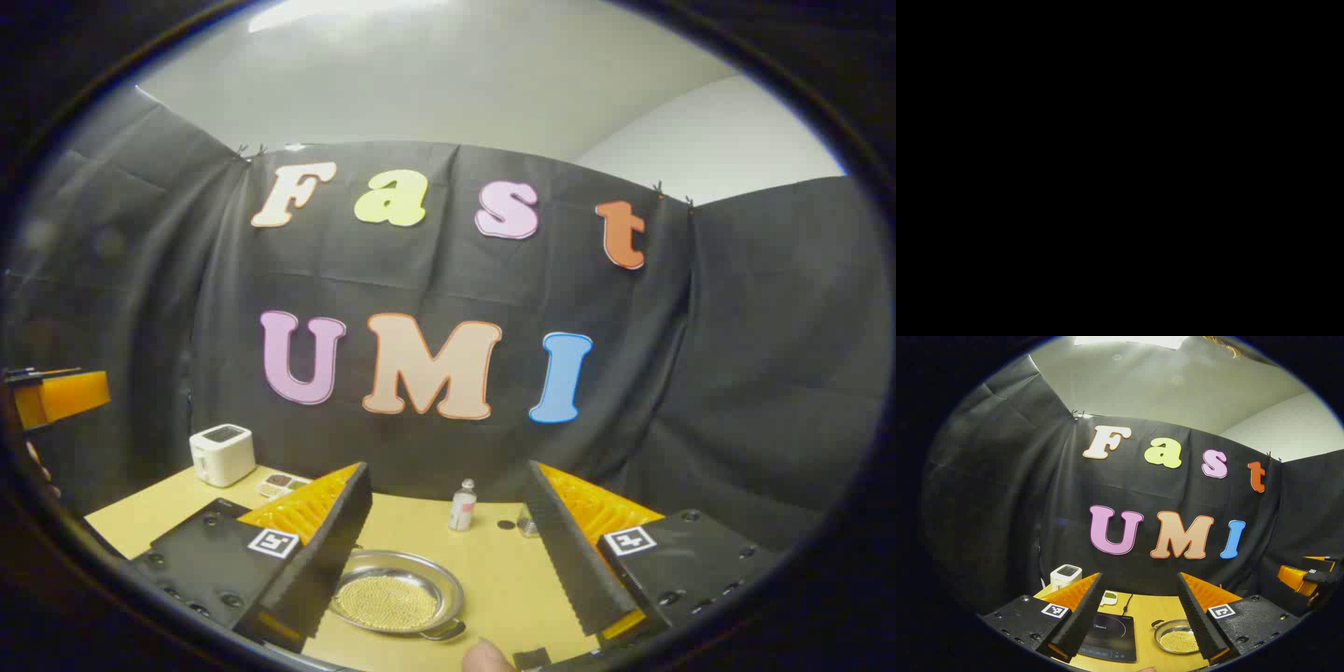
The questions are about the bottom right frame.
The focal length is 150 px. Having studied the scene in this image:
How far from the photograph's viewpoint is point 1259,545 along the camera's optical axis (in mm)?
679

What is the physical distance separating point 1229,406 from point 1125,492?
166.2cm

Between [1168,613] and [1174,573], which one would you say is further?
[1174,573]

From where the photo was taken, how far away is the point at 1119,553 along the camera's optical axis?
78.4cm

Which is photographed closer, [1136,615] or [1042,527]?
[1136,615]

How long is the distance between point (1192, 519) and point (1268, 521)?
646 mm

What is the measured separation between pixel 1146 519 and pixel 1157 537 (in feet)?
0.408

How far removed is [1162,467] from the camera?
799mm

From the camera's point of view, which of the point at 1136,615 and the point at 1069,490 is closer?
the point at 1136,615

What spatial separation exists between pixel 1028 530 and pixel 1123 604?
0.710 m

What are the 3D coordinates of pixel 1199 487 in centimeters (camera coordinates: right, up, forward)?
(45.3, 11.5, 76.4)

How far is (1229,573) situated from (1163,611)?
1.751 feet

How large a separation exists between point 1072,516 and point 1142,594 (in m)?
0.679

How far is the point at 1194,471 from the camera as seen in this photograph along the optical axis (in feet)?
2.541

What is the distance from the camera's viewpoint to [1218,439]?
77.5cm

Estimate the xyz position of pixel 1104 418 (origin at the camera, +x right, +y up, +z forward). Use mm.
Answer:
(-138, 686, 896)

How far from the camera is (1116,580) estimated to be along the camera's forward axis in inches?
30.56

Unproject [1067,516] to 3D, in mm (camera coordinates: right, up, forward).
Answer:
(-312, -83, 832)

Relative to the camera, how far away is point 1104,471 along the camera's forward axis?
0.833 metres

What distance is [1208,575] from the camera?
71.3 cm

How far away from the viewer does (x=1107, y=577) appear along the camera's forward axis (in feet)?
2.571
